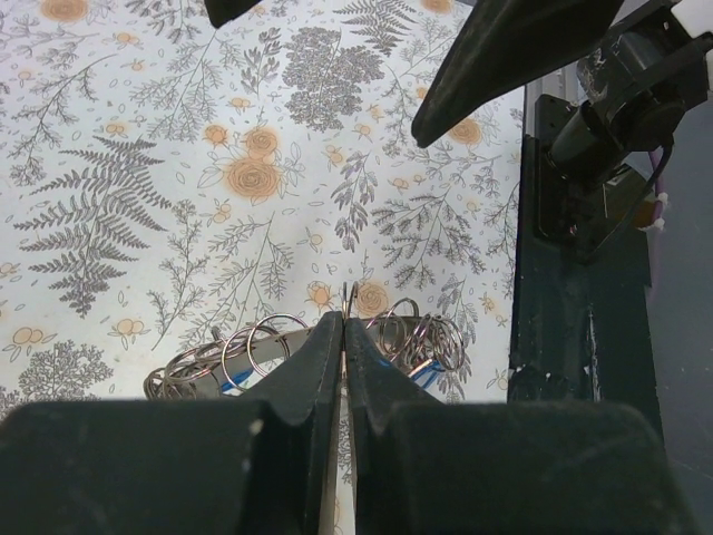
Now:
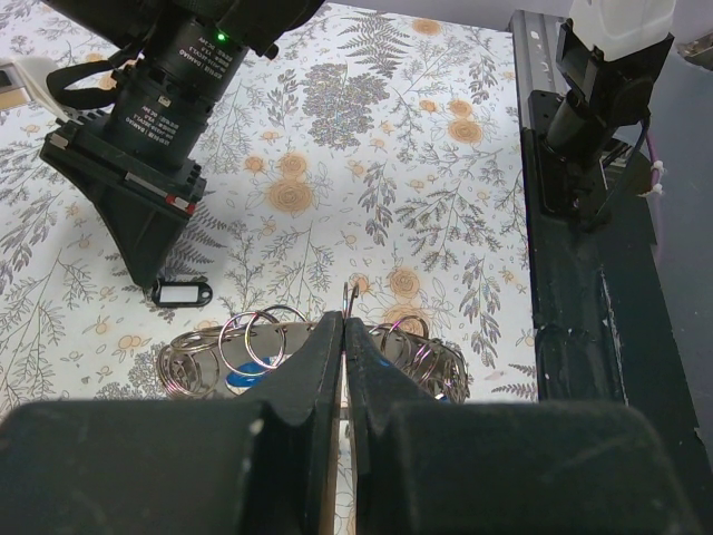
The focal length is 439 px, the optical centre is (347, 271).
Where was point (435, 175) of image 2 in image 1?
[422, 176]
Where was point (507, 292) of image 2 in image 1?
[485, 323]
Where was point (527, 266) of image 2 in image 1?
[511, 296]
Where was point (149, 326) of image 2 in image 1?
[57, 318]
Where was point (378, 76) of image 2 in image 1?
[374, 51]
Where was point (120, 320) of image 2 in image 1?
[21, 307]
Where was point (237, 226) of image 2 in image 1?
[184, 207]
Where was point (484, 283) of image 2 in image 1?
[460, 310]
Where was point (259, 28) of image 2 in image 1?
moved
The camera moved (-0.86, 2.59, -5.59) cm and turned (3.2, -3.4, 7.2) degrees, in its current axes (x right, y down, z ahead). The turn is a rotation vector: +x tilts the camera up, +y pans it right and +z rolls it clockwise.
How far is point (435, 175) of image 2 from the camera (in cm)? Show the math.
Match in image 1: (422, 176)
Lens distortion: small
With the camera's turn undone = (422, 176) rotated by (-3.2, 3.4, -7.2) degrees = (437, 190)
Disparity in y = 190 - 175 = 15 px
Pixels from centre = 190 - 271 = -81 px
Depth = (focal length * move down - pixels from centre * move ahead) / disparity = (439 * 2.59 - (-81) * (-5.59)) / 15 = (1137.01 - 452.79) / 15 = 684.22 / 15 = 45.6 cm
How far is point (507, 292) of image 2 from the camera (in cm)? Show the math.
Match in image 1: (485, 323)
Lens distortion: small
With the camera's turn undone = (485, 323) rotated by (-3.2, 3.4, -7.2) degrees = (522, 329)
Disparity in y = 329 - 292 = 37 px
Pixels from centre = 329 - 271 = 58 px
Depth = (focal length * move down - pixels from centre * move ahead) / disparity = (439 * 2.59 - 58 * (-5.59)) / 37 = (1137.01 - (-324.22)) / 37 = 1461.23 / 37 = 39.5 cm
